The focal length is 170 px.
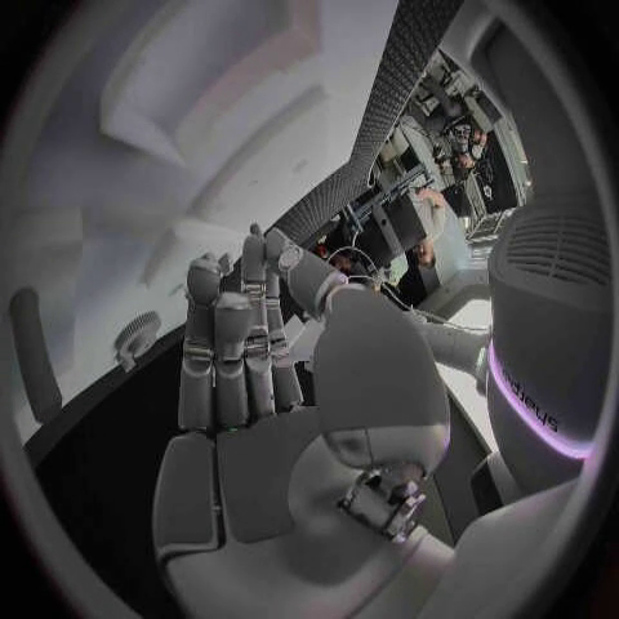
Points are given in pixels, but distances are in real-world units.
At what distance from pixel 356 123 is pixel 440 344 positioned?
1.546 feet

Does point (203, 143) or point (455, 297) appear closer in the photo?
point (203, 143)

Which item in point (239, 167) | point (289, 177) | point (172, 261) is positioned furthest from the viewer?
point (289, 177)

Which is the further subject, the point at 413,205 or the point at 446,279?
the point at 446,279

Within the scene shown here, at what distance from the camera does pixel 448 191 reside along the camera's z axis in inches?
83.02

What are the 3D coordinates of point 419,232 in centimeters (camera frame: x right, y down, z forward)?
(86.0, -45.3, 108.6)

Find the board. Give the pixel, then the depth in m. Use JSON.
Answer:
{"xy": [195, 155], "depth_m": 0.064}

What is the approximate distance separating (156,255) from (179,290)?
0.094 meters

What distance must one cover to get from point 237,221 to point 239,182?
5.2 centimetres

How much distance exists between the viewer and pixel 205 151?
0.219 feet

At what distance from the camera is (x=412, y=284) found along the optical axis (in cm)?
328.4

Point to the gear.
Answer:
(134, 338)

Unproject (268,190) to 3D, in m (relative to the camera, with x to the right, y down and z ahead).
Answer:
(-0.034, -0.090, 0.148)

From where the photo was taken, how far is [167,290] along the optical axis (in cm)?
15.0

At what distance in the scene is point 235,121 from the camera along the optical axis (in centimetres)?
6.4

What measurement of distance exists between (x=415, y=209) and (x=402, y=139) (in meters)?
0.450

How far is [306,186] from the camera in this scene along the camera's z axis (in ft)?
0.681

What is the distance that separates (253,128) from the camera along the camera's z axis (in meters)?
0.075

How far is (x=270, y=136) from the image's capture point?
88 mm
